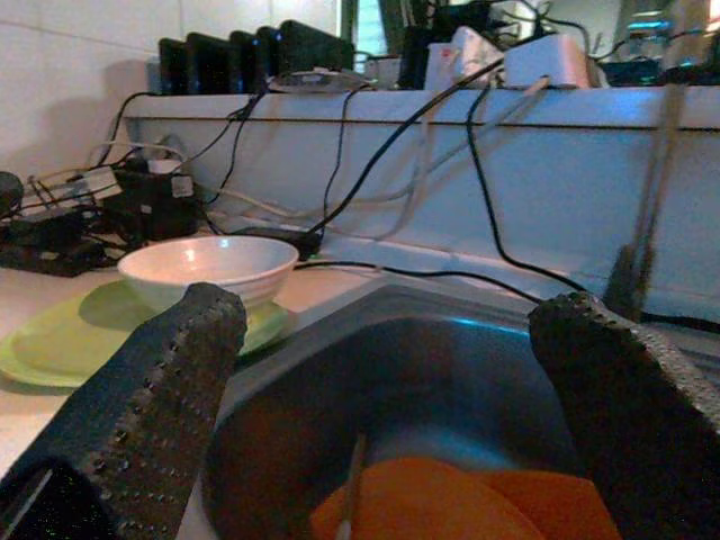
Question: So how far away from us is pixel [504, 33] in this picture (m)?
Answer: 0.539 metres

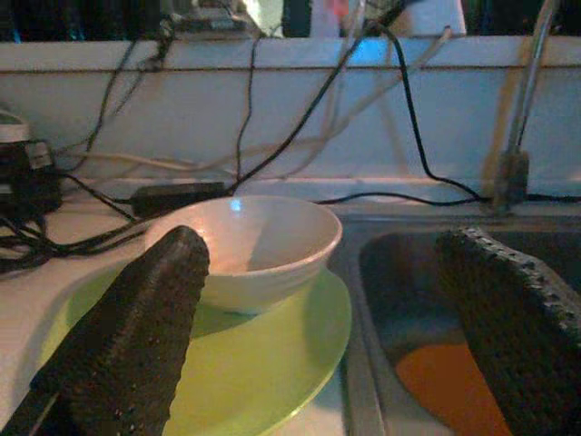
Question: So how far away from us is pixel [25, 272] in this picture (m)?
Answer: 0.390 metres

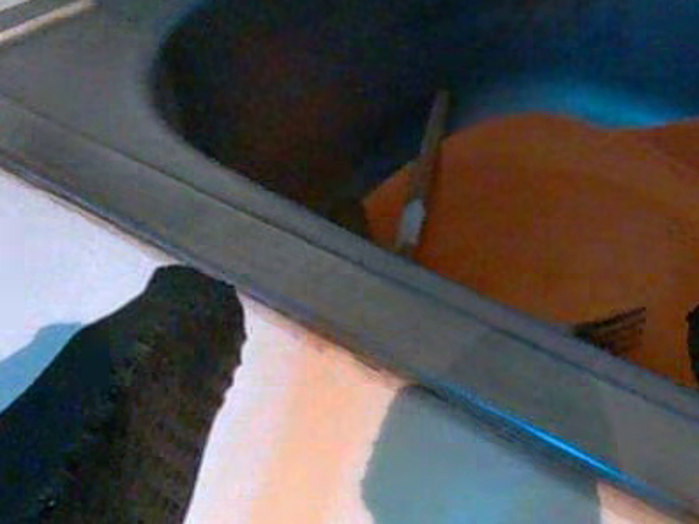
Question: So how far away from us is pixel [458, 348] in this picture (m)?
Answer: 0.137 metres

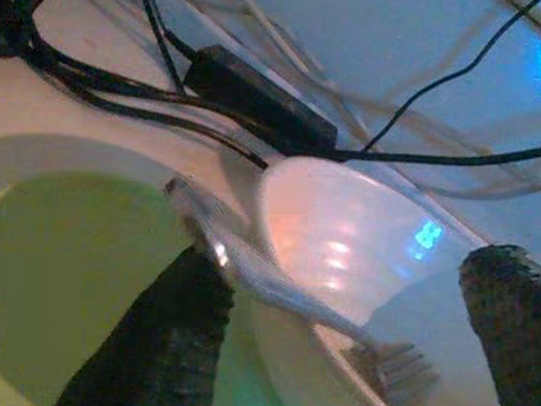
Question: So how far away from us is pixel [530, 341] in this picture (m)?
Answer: 0.072 metres

